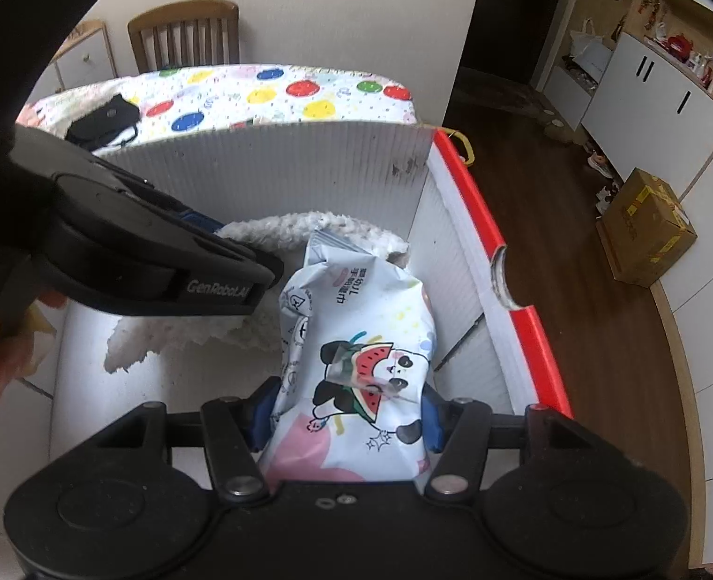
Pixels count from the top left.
point <354, 384> depth from viewpoint (inches): 5
dist point <222, 453> to point <524, 227> (inches): 59
depth at point <595, 59> (inches): 60
